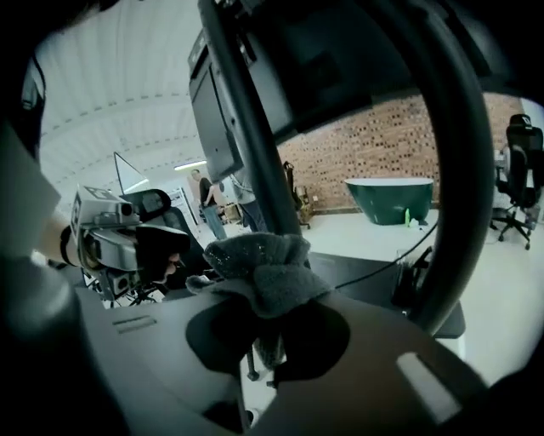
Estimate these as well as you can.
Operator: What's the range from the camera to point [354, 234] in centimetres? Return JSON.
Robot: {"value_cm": 165}
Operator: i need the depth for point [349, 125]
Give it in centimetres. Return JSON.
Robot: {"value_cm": 166}
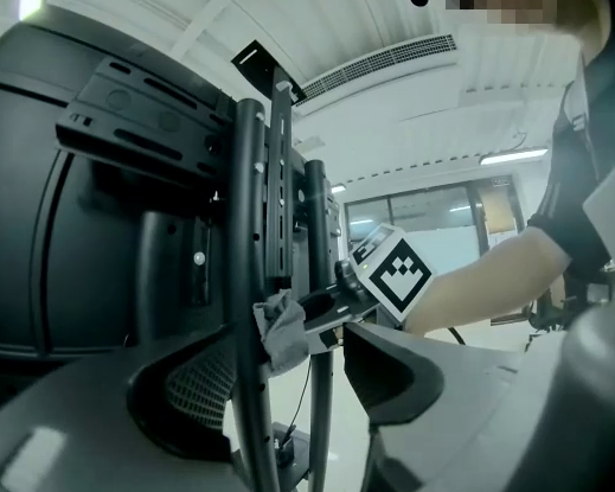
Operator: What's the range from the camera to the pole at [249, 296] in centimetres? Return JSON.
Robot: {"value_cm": 19}
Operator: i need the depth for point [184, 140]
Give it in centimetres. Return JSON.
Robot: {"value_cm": 17}
